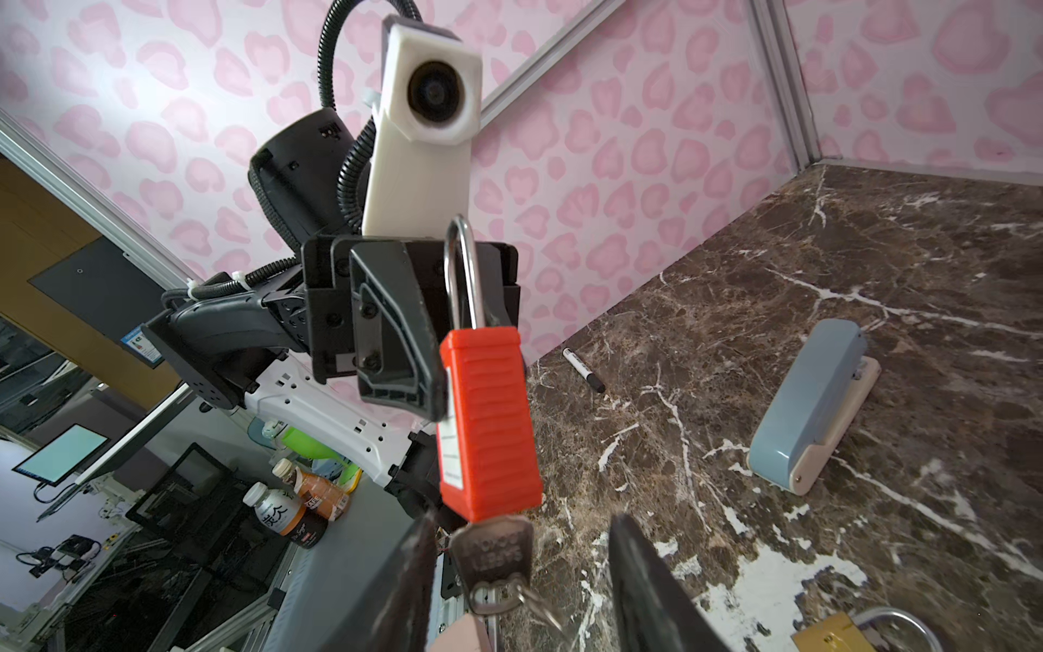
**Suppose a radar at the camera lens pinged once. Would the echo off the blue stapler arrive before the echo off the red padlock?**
no

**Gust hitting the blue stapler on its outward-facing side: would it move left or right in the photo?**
left

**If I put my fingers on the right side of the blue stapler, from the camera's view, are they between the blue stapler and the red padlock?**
no

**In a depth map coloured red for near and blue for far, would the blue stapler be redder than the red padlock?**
no

